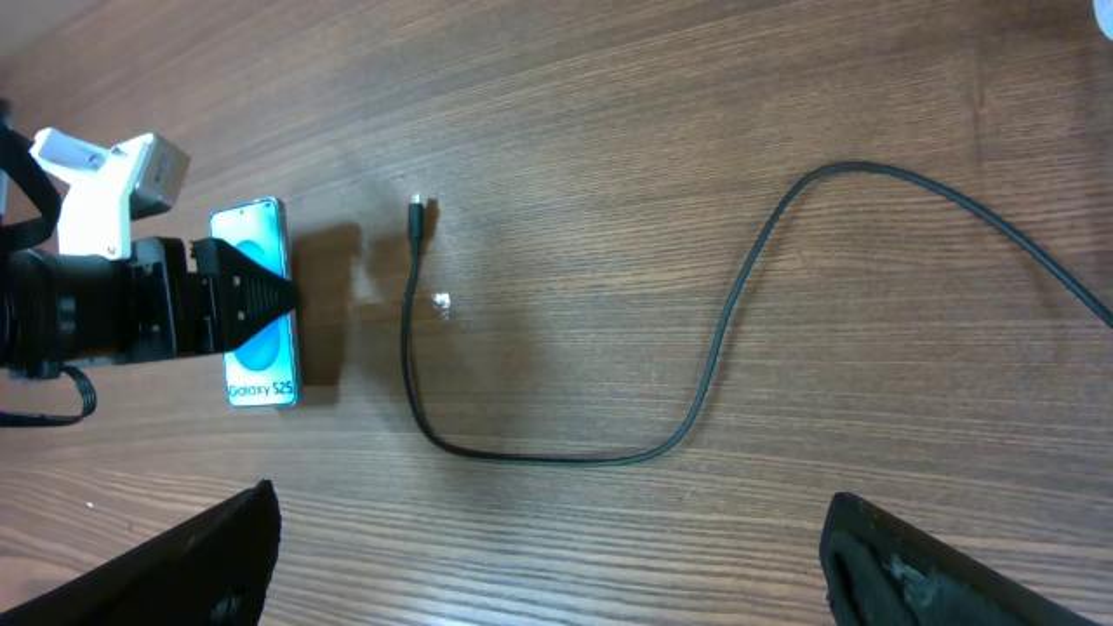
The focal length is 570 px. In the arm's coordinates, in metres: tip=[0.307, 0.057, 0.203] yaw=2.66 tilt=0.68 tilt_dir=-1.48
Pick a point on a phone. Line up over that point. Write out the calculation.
Phone: at (249, 225)
Where the gripper would land: (721, 431)
Gap right in the picture ≈ -0.311 m
Gap up in the picture ≈ 0.132 m
Picture right, in the arm's axes = (cos(yaw), sin(yaw)) = (cos(2.66), sin(2.66)) = (-0.886, 0.463)
Picture up, in the arm's axes = (-sin(yaw), cos(yaw)) = (-0.463, -0.886)
Move = gap right · picture right + gap up · picture up = -0.311 · (-0.886, 0.463) + 0.132 · (-0.463, -0.886) = (0.214, -0.261) m
Target = tip + move = (0.307, 0.057) + (0.214, -0.261) = (0.521, -0.204) m
Distance to move = √(0.214² + (-0.261)²) = 0.338 m
Lined up already (within 0.02 m)? 0.338 ≥ 0.02, so no
